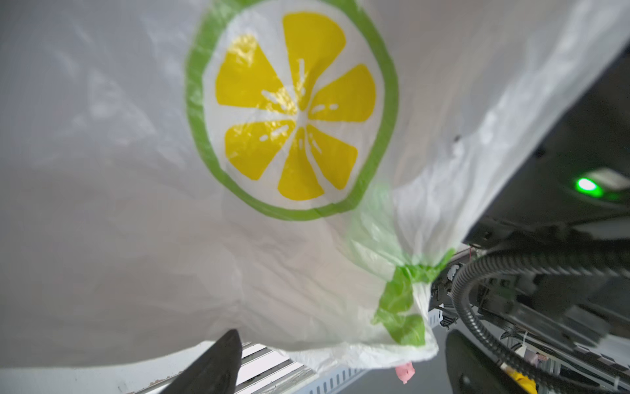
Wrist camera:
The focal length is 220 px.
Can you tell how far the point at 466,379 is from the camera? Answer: About 0.077 m.
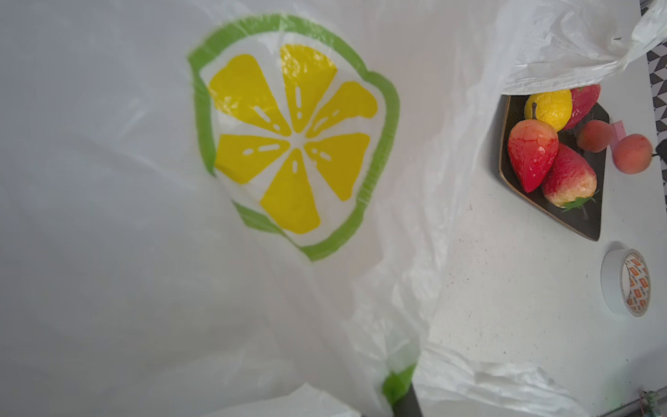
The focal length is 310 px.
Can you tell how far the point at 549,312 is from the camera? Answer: About 0.355 m.
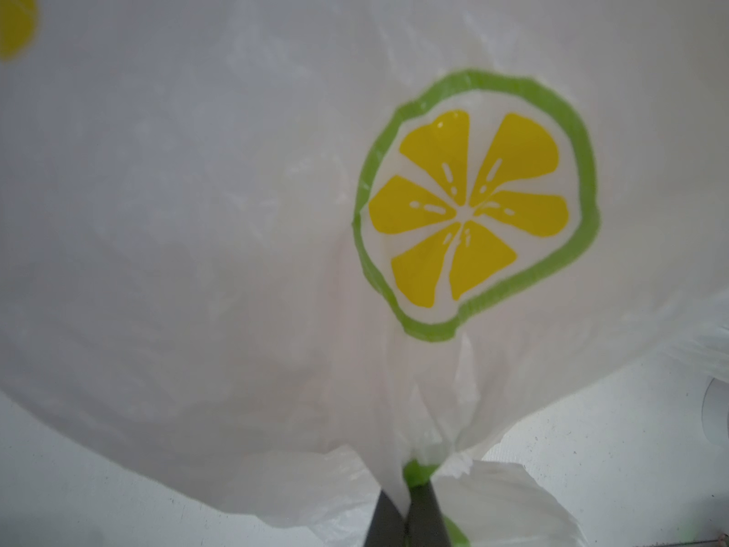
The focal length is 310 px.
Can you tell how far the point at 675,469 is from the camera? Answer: About 0.315 m.
